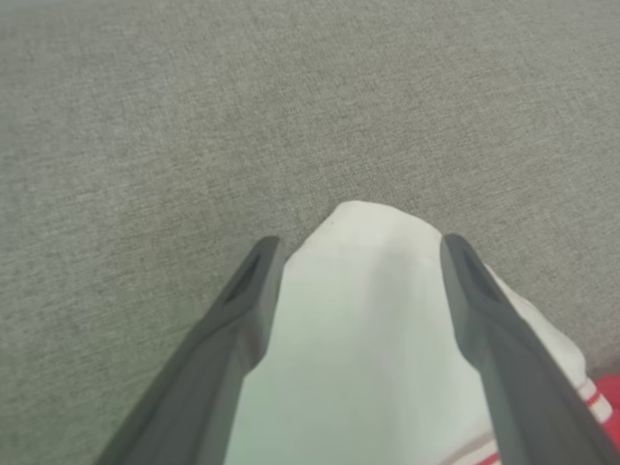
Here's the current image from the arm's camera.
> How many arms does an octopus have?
Eight
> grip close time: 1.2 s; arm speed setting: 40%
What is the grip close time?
1.2 s
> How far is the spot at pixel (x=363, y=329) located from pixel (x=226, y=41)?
The actual distance between the spot at pixel (x=363, y=329) and pixel (x=226, y=41) is close to 13.8 cm.
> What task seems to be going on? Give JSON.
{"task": "grasping or handling fabric"}
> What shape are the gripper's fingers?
Long and narrow
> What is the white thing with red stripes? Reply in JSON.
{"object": "cloth"}
